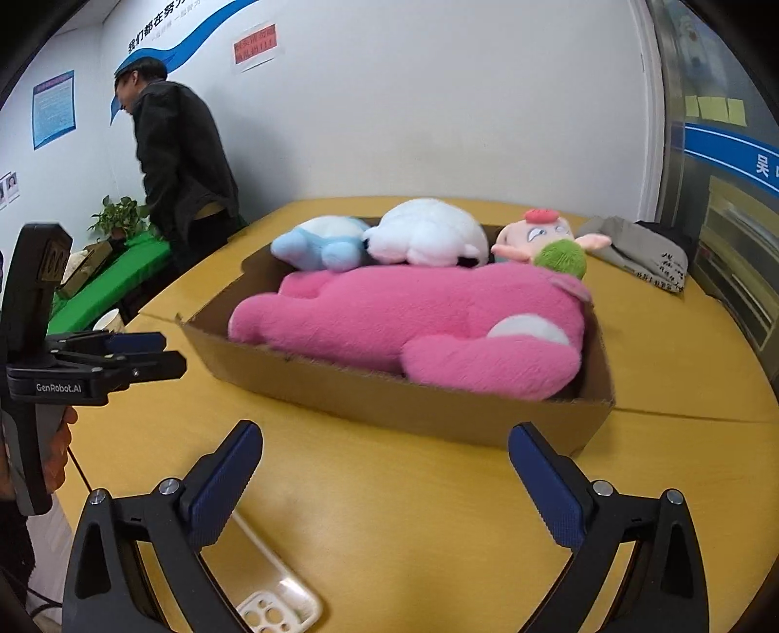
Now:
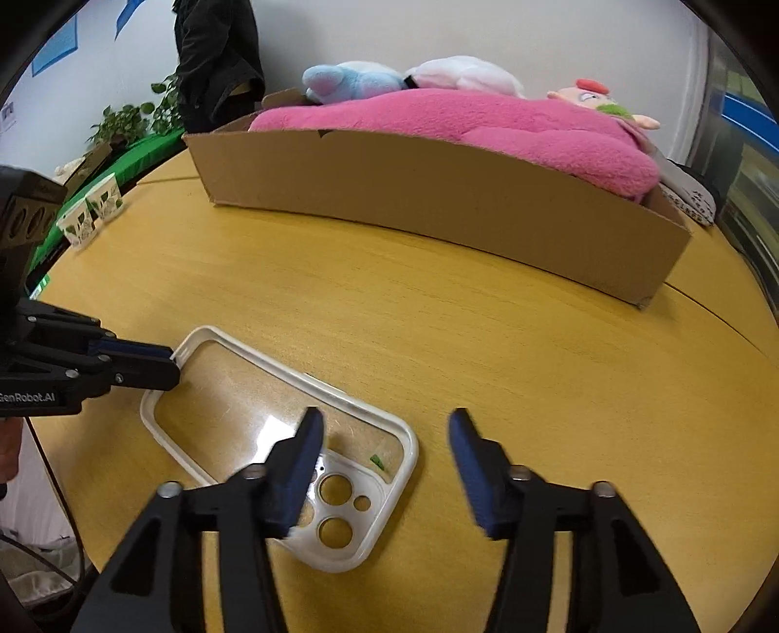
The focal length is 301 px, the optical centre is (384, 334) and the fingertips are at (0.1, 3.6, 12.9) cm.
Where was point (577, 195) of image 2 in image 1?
[496, 408]
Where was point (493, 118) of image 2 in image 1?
[431, 318]
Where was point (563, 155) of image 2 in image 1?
[478, 380]
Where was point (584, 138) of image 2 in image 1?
[502, 353]
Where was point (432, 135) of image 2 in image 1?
[376, 350]
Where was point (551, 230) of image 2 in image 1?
[477, 427]
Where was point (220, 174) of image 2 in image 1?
[213, 359]
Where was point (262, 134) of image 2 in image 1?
[240, 346]
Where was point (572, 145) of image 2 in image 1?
[487, 367]
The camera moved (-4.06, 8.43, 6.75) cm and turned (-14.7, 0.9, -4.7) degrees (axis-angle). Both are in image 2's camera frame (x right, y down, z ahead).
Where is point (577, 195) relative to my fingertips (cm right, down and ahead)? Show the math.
Match in image 1: (496, 408)
Lens distortion: too large to triangulate
Estimated depth ≈ 13.3 cm
Right of the camera ≈ 11.1 cm
Down from the camera ≈ -8.0 cm
From the fingertips = (right, down, depth) − fingertips = (11.1, -8.0, 13.3) − (0.1, 3.6, 12.9) = (11.0, -11.6, 0.4) cm
If I closed now, would that point be between the fingertips? no
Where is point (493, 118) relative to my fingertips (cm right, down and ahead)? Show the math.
Match in image 1: (431, 318)
Lens distortion: too large to triangulate
Estimated depth ≈ 15.4 cm
Right of the camera ≈ 7.3 cm
Down from the camera ≈ -14.6 cm
From the fingertips = (right, down, depth) − fingertips = (7.3, -14.6, 15.4) − (0.1, 3.6, 12.9) = (7.2, -18.2, 2.5) cm
If I closed now, would that point be between the fingertips? no
